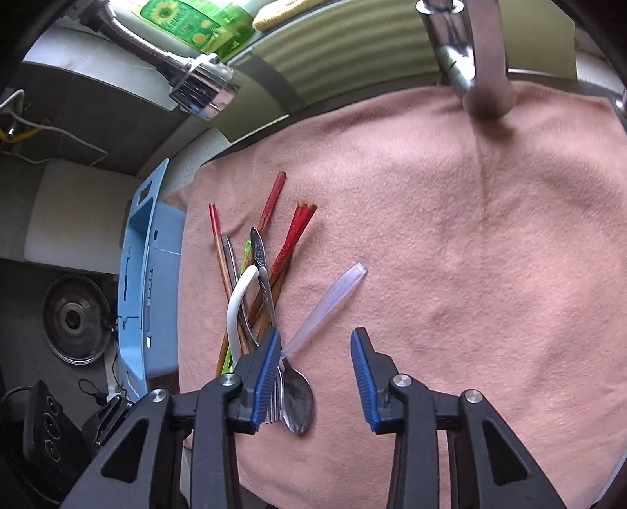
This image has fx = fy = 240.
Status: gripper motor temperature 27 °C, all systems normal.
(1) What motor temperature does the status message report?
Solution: The gripper motor temperature is reported as 27 °C.
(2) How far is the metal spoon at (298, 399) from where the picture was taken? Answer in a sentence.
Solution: That's 16.6cm.
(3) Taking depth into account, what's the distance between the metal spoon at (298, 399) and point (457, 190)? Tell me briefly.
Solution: Roughly 18.3cm in a straight line.
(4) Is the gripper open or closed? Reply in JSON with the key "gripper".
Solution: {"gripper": "open"}
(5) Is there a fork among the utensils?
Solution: Yes, there is.
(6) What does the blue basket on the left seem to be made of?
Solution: Blue plastic
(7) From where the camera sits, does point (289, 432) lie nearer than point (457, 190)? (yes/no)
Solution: No
